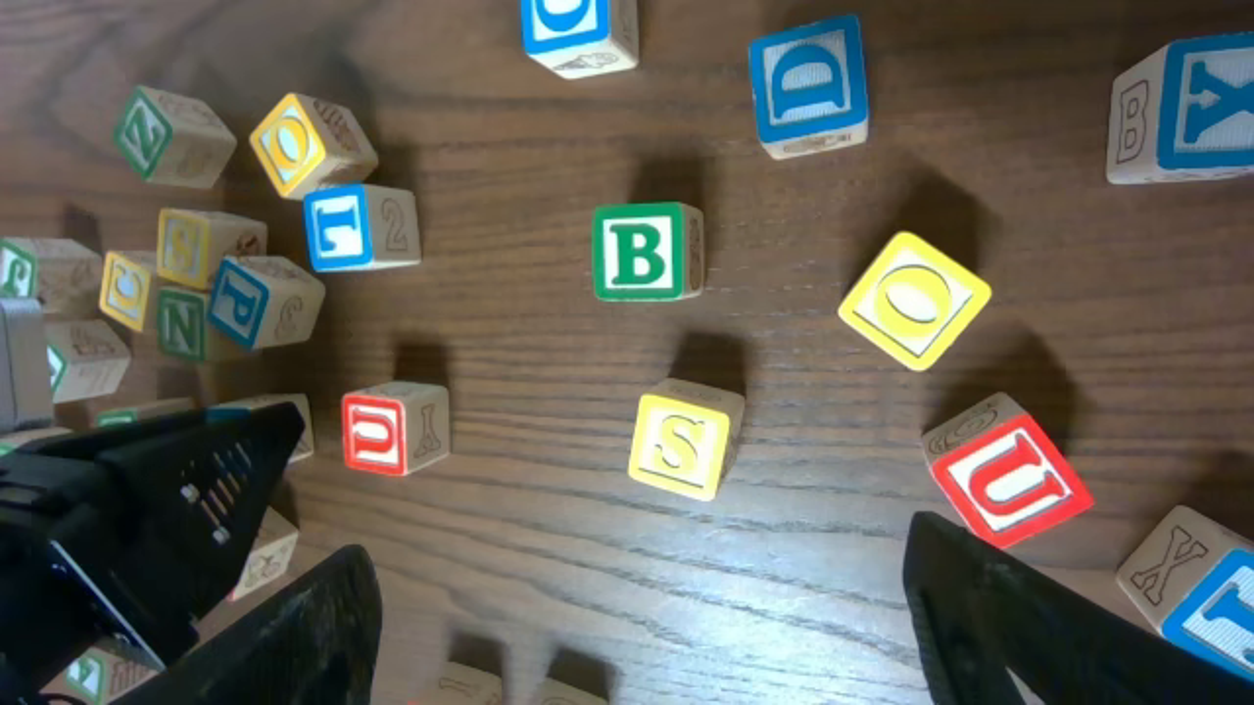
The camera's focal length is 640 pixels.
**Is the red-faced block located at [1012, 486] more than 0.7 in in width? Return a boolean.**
true

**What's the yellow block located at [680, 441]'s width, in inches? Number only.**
1.1

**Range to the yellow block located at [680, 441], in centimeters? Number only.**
20.3

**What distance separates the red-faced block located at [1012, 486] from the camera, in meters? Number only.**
0.172

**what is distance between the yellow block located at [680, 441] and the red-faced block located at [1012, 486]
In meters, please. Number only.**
0.093

